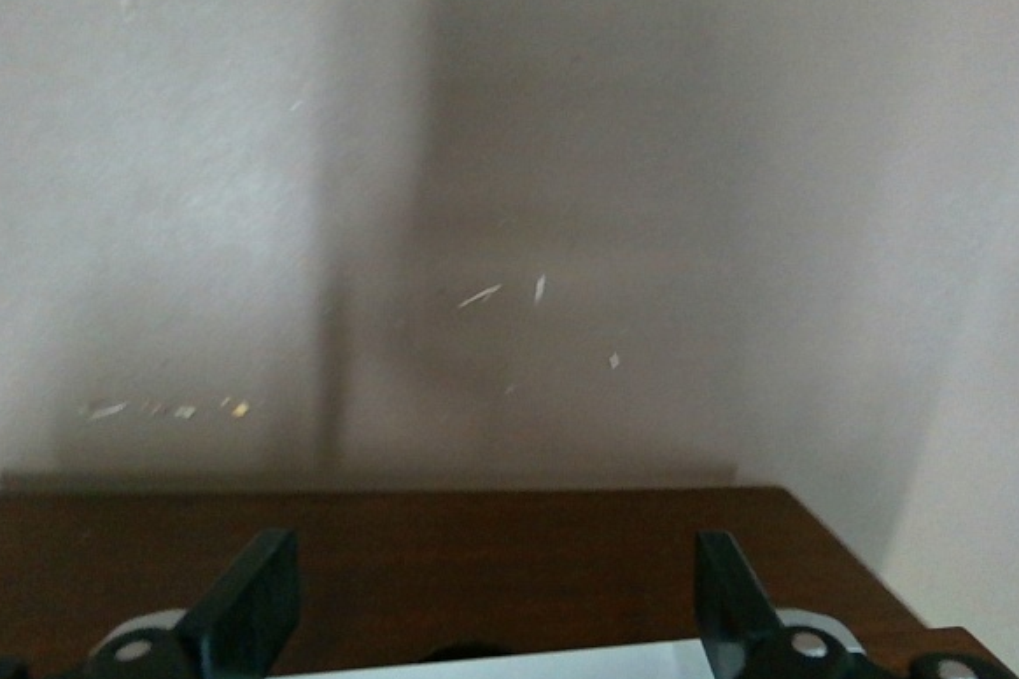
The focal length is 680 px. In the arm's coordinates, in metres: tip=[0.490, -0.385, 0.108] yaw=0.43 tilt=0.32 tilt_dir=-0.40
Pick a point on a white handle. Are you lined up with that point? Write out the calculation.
White handle: pixel (499, 674)
Going straight down, the gripper lands at: (446, 358)
Error right in the image ~ 0.001 m
Error up in the image ~ -0.047 m
Image right, in the arm's axes = (cos(yaw), sin(yaw)) = (cos(0.43), sin(0.43)) = (0.909, 0.417)
Image up, in the arm's axes = (-sin(yaw), cos(yaw)) = (-0.417, 0.909)
Move = error right * image right + error up * image up = 0.001 * (0.909, 0.417) + (-0.047) * (-0.417, 0.909) = (0.021, -0.042) m
New position = tip + move = (0.490, -0.385) + (0.021, -0.042) = (0.511, -0.427) m
Distance to move = sqrt(0.021**2 + (-0.042)**2) = 0.047 m
Lined up (within 0.02 m)? 0.047 >= 0.02, so no
